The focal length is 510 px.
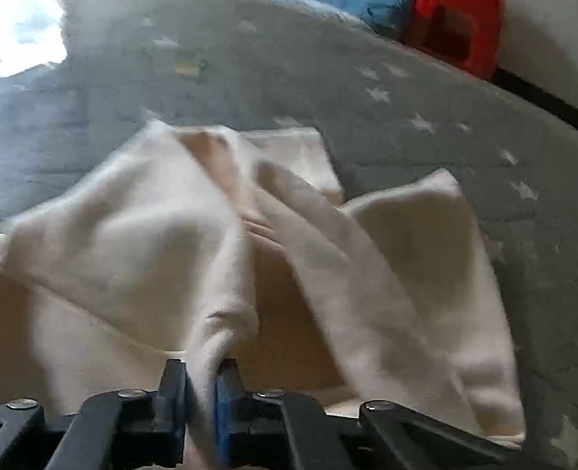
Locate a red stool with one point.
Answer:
(461,18)

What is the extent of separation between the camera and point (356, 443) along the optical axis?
0.092m

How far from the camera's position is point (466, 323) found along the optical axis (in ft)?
0.737

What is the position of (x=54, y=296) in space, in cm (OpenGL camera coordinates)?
(-8.4, -2.2, -16.6)

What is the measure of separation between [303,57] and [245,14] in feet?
0.363

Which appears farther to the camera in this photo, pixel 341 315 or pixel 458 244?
pixel 458 244

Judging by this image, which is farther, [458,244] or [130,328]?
[458,244]

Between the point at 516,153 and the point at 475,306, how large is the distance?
0.213 meters

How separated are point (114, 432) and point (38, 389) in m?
0.096

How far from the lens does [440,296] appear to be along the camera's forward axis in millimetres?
233

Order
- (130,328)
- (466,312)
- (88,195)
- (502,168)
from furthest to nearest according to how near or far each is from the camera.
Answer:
(502,168)
(466,312)
(88,195)
(130,328)

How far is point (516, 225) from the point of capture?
0.318m

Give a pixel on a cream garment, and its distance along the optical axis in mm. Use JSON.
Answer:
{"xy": [171, 241], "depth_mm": 180}

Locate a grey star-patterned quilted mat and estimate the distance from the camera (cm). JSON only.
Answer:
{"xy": [76, 92], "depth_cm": 34.8}

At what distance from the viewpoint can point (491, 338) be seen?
0.731 feet

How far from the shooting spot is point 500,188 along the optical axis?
13.60 inches

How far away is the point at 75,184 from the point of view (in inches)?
10.87

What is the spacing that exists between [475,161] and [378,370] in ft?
0.827

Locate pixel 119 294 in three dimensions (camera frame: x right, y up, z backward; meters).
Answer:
(-0.060, -0.021, -0.170)

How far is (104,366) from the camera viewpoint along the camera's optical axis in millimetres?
162
